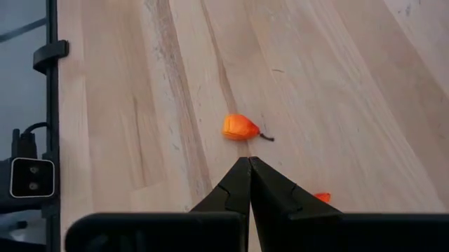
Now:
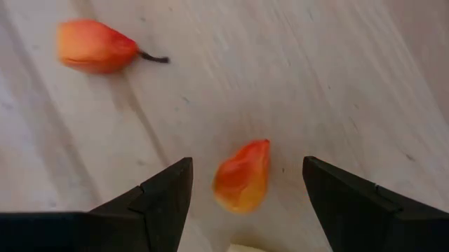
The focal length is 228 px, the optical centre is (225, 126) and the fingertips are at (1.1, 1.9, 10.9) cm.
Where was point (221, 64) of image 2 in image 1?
[304, 147]
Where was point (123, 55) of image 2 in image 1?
[252, 134]
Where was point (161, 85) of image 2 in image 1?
[267, 152]
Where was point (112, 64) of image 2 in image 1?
[245, 137]
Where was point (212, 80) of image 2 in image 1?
[297, 155]
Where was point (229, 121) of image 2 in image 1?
[304, 179]
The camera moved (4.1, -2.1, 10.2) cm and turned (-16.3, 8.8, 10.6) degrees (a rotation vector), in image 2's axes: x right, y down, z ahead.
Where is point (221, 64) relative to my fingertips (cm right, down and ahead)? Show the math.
Match in image 1: (304, 147)
Lens distortion: small
Without the rotation = (304, 147) rotated by (16.3, -8.8, -10.6) degrees = (264, 71)
Parallax in x = 264 - 221 = 43 px
Pixels from centre = 264 - 225 = 39 px
Depth = (focal length × move right - pixels from centre × move ahead) / parallax = (228 × 4.1 - 39 × 10.2) / 43 = (934.8 - 397.8) / 43 = 537 / 43 = 12.5 cm
Right of the camera = (x - centre x) × depth / focal length = (221 - 225) × 12.5 / 228 = -0.2 cm
Down from the camera = (y - centre y) × depth / focal length = (64 - 126) × 12.5 / 228 = -3.4 cm
Offset = (right, down, depth) - fingertips = (-0.2, -3.4, 12.5) - (1.1, 1.9, 10.9) = (-1.3, -5.3, 1.6) cm
If I closed now, would that point be between the fingertips? no
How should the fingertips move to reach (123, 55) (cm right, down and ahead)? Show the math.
Match in image 1: (252, 134)
Lens distortion: small
Without the rotation = (252, 134) rotated by (16.3, -8.8, -10.6) degrees = (212, 66)
Parallax in x = 212 - 123 = 89 px
Pixels from centre = 212 - 225 = -13 px
Depth = (focal length × move right - pixels from centre × move ahead) / parallax = (228 × 4.1 - (-13) × 10.2) / 89 = (934.8 - (-132.6)) / 89 = 1067.4 / 89 = 12.0 cm
Right of the camera = (x - centre x) × depth / focal length = (123 - 225) × 12.0 / 228 = -5.4 cm
Down from the camera = (y - centre y) × depth / focal length = (55 - 126) × 12.0 / 228 = -3.7 cm
Offset = (right, down, depth) - fingertips = (-5.4, -3.7, 12.0) - (1.1, 1.9, 10.9) = (-6.5, -5.6, 1.1) cm
If I closed now, would that point be between the fingertips? no
